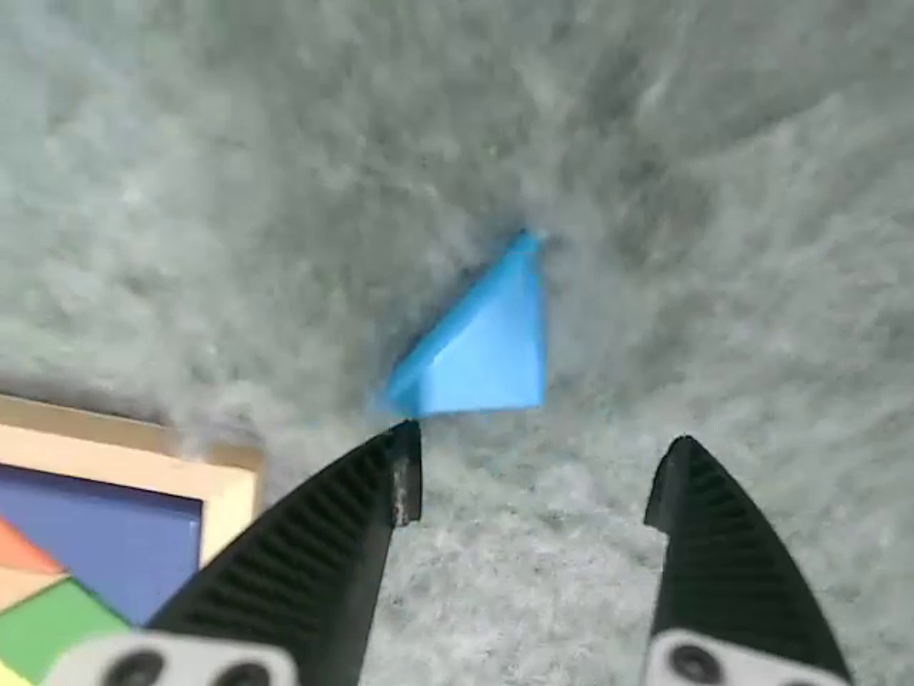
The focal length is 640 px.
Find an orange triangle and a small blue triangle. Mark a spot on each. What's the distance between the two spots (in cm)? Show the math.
Orange triangle: pixel (17, 553), depth ≈ 14.1 cm
Small blue triangle: pixel (480, 360), depth ≈ 12.3 cm
Gap in the image plane ≈ 11.0 cm
Depth gap = 14.1 - 12.3 = 1.8 cm
Total distance = √(gap in the image plane² + depth gap²) = √(11.0² + 1.8²) = 11.1 cm
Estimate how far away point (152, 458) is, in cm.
13.4
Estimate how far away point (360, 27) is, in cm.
10.7
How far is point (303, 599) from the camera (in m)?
0.09
